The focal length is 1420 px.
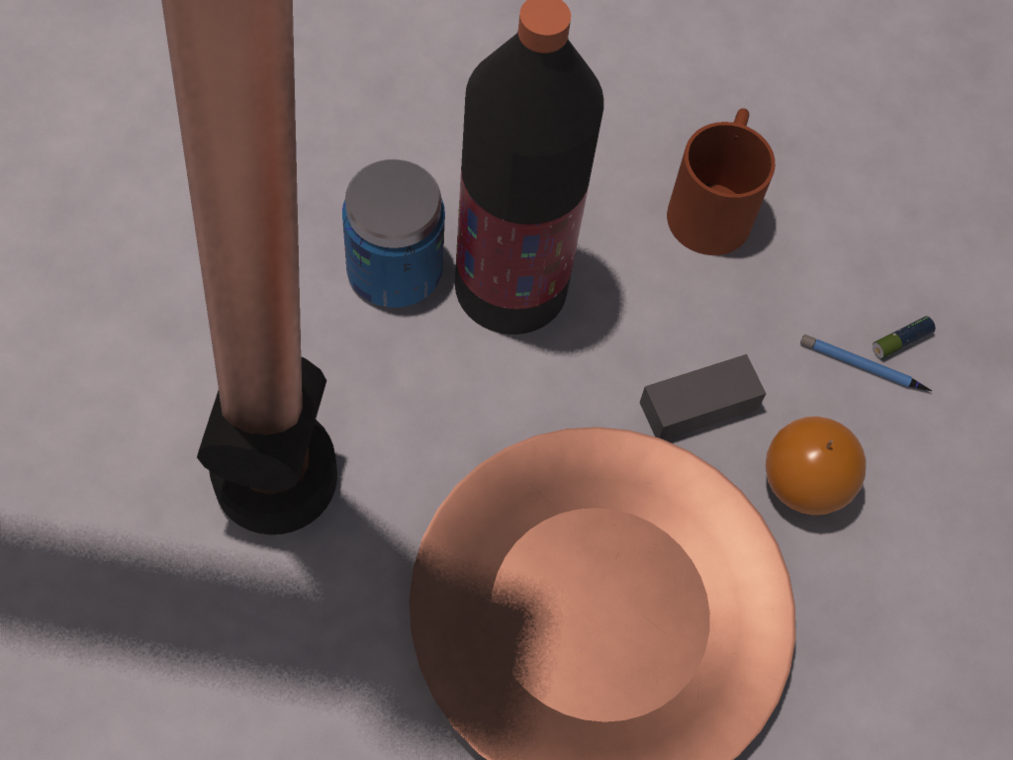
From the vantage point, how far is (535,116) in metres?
0.861

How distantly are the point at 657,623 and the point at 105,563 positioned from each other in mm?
385

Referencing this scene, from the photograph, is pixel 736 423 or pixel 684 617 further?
pixel 736 423

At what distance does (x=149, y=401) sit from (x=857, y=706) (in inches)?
21.54

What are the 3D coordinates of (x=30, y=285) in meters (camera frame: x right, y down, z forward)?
(-0.362, -0.072, 1.078)

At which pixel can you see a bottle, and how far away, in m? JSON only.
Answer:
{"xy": [525, 172], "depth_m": 0.893}

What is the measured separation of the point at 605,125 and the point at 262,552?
1.496 feet

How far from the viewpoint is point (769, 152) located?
107.4 cm

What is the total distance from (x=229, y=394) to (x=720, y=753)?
0.396 meters

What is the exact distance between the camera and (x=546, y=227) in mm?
953

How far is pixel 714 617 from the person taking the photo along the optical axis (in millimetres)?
988

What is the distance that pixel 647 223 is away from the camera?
1.137m

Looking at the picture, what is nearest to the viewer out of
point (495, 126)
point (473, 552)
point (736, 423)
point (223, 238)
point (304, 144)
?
point (223, 238)

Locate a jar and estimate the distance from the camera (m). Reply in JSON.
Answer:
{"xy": [394, 233], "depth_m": 1.001}

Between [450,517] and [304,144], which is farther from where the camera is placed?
[304,144]

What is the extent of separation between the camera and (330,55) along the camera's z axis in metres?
1.192

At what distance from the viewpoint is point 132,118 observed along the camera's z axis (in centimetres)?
115.2

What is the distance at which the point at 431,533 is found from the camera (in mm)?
987

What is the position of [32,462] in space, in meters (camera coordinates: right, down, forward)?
(-0.339, 0.059, 1.014)
